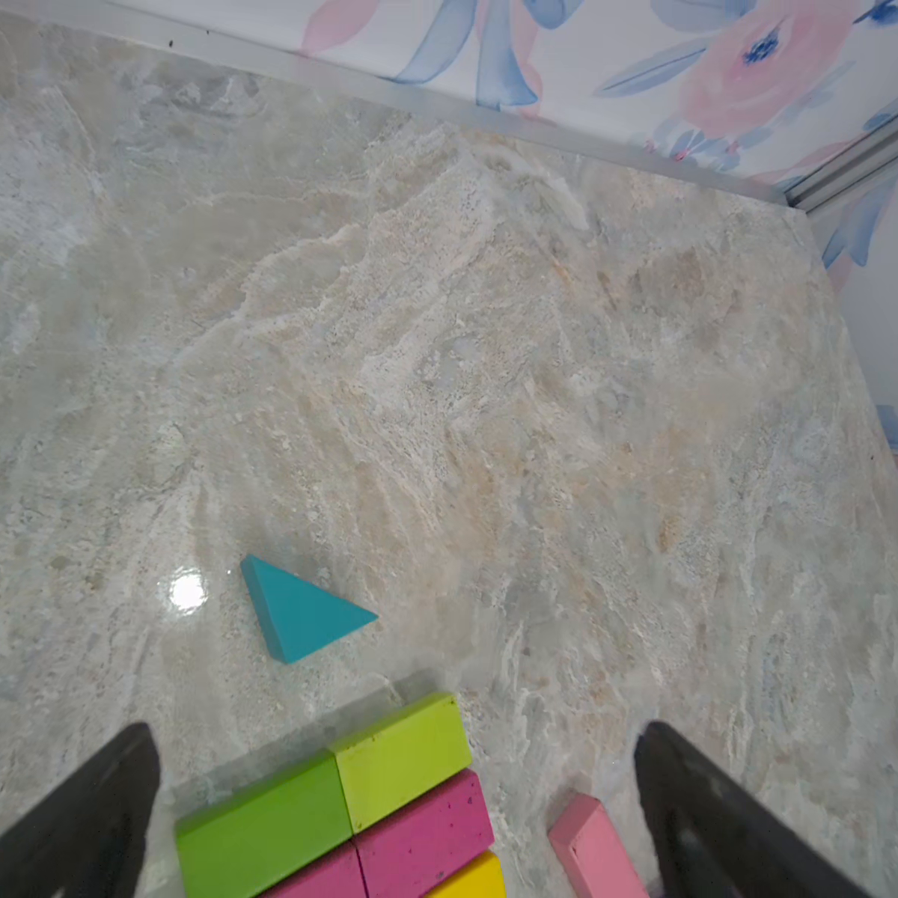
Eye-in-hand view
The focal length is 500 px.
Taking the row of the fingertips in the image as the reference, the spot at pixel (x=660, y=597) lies above it.
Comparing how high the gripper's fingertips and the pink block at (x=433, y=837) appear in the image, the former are higher.
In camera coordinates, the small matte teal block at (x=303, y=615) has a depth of 201 mm.
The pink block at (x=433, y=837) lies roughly 152 mm from the fingertips.
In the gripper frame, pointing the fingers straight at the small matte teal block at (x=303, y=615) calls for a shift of 39 mm to the left and 56 mm down.
